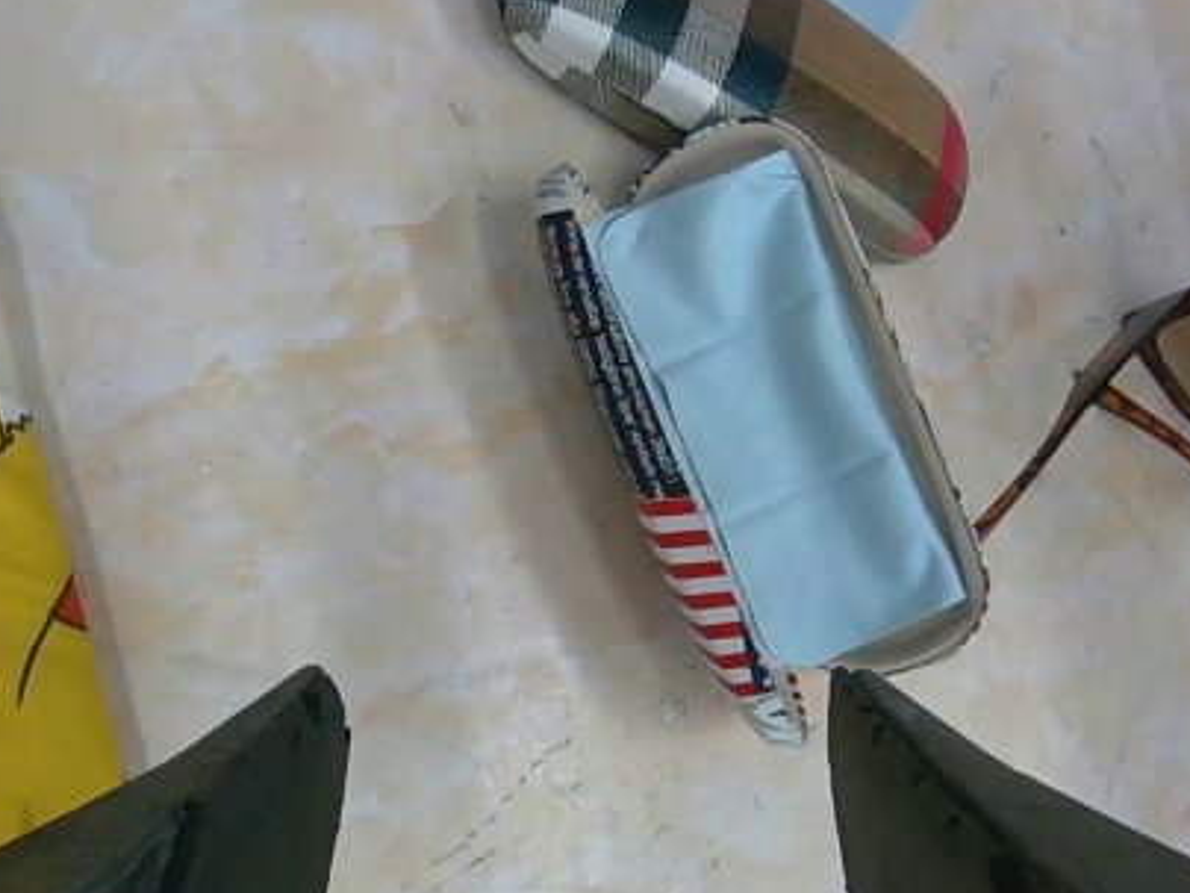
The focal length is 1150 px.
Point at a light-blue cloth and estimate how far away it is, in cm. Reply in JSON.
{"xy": [737, 313], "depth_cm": 32.5}
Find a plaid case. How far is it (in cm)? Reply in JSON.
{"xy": [655, 13], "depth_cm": 30.5}
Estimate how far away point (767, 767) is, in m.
0.34
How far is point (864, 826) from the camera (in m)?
0.13
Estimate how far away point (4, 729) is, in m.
0.24
